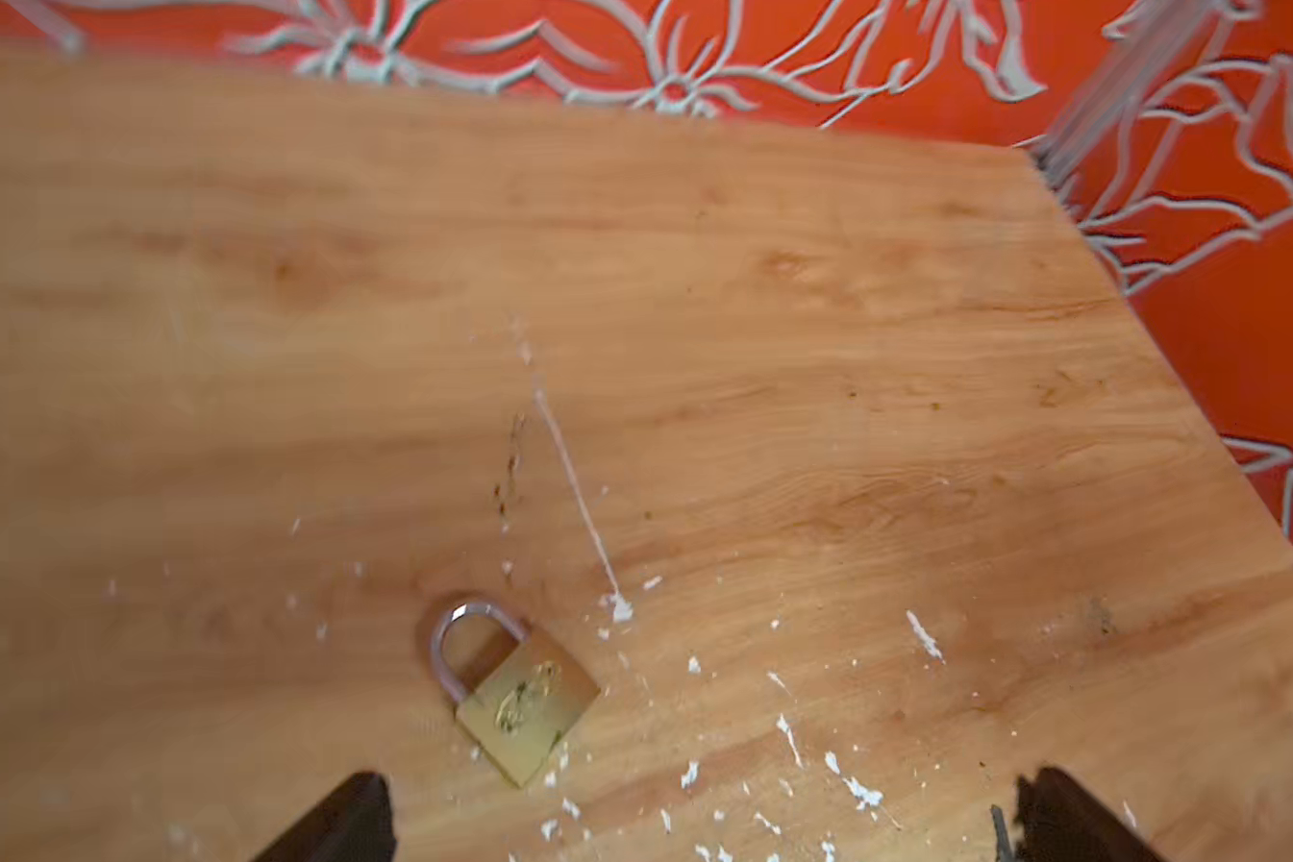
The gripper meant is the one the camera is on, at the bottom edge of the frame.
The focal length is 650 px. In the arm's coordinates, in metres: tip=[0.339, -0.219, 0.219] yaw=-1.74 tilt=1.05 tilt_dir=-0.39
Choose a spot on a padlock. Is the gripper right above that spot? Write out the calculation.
Padlock: at (534, 695)
Where the gripper would land: (518, 839)
Offset right in the image ~ -0.002 m
Offset up in the image ~ 0.048 m
Image right, in the arm's axes = (cos(yaw), sin(yaw)) = (cos(-1.74), sin(-1.74)) = (-0.168, -0.986)
Image up, in the arm's axes = (-sin(yaw), cos(yaw)) = (0.986, -0.168)
Move = offset right * image right + offset up * image up = -0.002 * (-0.168, -0.986) + 0.048 * (0.986, -0.168) = (0.048, -0.006) m
New position = tip + move = (0.339, -0.219) + (0.048, -0.006) = (0.387, -0.225) m
Distance to move = sqrt(0.048**2 + (-0.006)**2) = 0.048 m
Lined up (within 0.02 m)? 0.048 >= 0.02, so no
